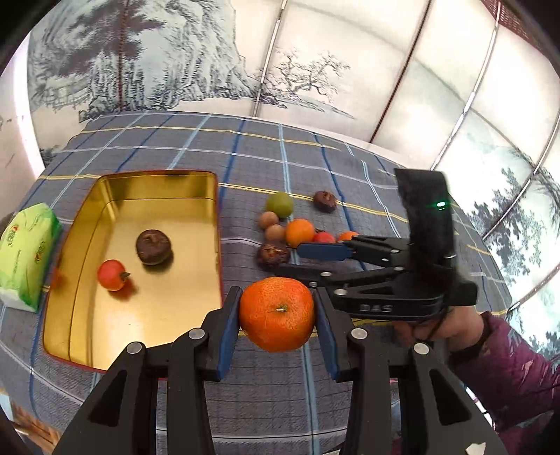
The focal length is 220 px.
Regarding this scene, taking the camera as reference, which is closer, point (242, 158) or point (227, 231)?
point (227, 231)

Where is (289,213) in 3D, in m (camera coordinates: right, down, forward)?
(0.015, -0.034, 0.292)

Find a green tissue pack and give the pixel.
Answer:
(26, 252)

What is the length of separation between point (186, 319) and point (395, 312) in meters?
0.18

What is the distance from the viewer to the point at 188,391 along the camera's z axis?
4.6 cm

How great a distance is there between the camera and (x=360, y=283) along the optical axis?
15.3 cm

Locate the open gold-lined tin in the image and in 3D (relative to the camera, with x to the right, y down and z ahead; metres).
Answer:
[196,178], at (-0.109, -0.078, 0.263)

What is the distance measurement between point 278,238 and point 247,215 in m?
0.06

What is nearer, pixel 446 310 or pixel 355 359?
pixel 355 359

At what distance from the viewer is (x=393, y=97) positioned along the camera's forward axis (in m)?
0.63

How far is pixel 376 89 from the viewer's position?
0.61 meters

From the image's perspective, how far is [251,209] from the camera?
303 millimetres

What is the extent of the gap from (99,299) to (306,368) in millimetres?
227

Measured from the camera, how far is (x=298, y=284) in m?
0.11

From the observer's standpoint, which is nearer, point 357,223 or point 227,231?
point 227,231

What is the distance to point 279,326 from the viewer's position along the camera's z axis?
89 mm

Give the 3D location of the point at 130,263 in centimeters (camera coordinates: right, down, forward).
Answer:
(-16.9, 2.9, 20.2)

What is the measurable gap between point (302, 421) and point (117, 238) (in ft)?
0.95

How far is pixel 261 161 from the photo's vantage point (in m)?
0.40
